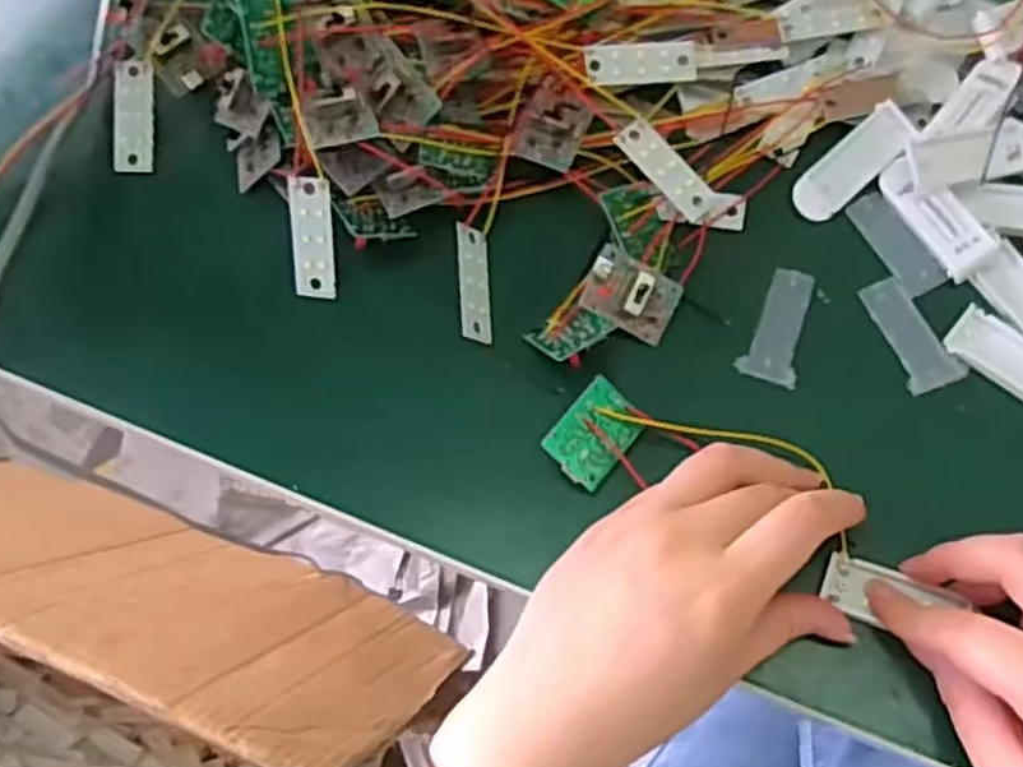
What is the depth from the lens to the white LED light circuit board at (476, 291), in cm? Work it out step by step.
Edges: (468, 223), (475, 343)
Actual size across the view ≈ 4.7 cm
Size in the image = √((475 − 468)² + (343 − 223)²) = 120 px
Focal length ≈ 910 px
Depth = focal length × actual size ÷ size in the image = 910 × 4.7 ÷ 120 = 35.6 cm
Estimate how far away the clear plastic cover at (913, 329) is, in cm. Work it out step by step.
Edges: (881, 279), (941, 389)
Actual size across the view ≈ 4.8 cm
Size in the image = √((941 − 881)² + (389 − 279)²) = 125 px
Depth = focal length × actual size ÷ size in the image = 910 × 4.8 ÷ 125 = 34.9 cm
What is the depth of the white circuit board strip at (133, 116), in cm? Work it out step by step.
Edges: (133, 58), (133, 174)
Actual size across the view ≈ 4.9 cm
Size in the image = 174 − 58 = 116 px
Depth = focal length × actual size ÷ size in the image = 910 × 4.9 ÷ 116 = 38.4 cm
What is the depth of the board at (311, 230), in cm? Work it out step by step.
Edges: (307, 175), (316, 299)
Actual size across the view ≈ 4.9 cm
Size in the image = √((316 − 307)² + (299 − 175)²) = 124 px
Depth = focal length × actual size ÷ size in the image = 910 × 4.9 ÷ 124 = 36.0 cm
